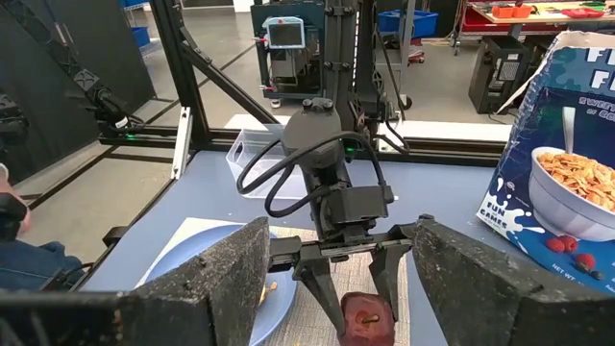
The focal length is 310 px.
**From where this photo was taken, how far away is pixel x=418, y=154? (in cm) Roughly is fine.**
61 cm

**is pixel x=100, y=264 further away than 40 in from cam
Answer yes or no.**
no

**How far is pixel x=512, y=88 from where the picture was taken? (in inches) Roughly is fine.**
98 in

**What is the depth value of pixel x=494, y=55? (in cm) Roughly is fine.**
244 cm

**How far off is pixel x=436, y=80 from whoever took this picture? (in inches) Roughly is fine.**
125 in

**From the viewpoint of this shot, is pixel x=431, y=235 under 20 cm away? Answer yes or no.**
yes

